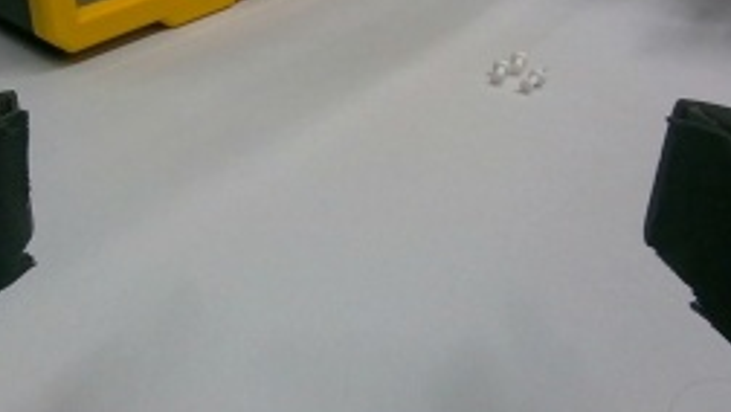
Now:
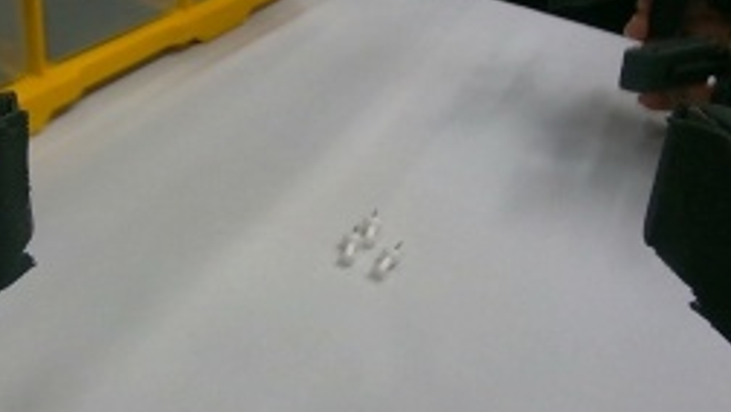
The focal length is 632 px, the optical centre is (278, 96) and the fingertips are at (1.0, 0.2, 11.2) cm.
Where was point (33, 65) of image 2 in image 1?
out of view
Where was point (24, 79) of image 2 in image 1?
out of view
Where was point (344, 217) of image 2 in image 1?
[493, 57]
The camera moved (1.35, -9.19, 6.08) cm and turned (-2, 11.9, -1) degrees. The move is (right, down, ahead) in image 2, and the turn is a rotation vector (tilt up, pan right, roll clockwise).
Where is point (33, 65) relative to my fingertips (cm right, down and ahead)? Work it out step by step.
Match in image 1: out of view, so can't triangulate
Depth ≈ 32.4 cm
Right of the camera = (x - centre x) · depth / focal length = (33 - 278) · 32.4 / 632 = -12.6 cm
Down from the camera = (y - centre y) · depth / focal length = (65 - 96) · 32.4 / 632 = -1.6 cm
From the fingertips = (right, down, depth) - fingertips = (-12.6, -1.6, 32.4) - (1.0, 0.2, 11.2) = (-13.6, -1.8, 21.2) cm
Between the fingers? no
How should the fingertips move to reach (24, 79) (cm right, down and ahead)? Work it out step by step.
Match in image 1: out of view, so can't triangulate
Depth ≈ 32.2 cm
Right of the camera = (x - centre x) · depth / focal length = (24 - 278) · 32.2 / 632 = -12.9 cm
Down from the camera = (y - centre y) · depth / focal length = (79 - 96) · 32.2 / 632 = -0.9 cm
From the fingertips = (right, down, depth) - fingertips = (-12.9, -0.9, 32.2) - (1.0, 0.2, 11.2) = (-13.9, -1.1, 21.0) cm
Between the fingers? no
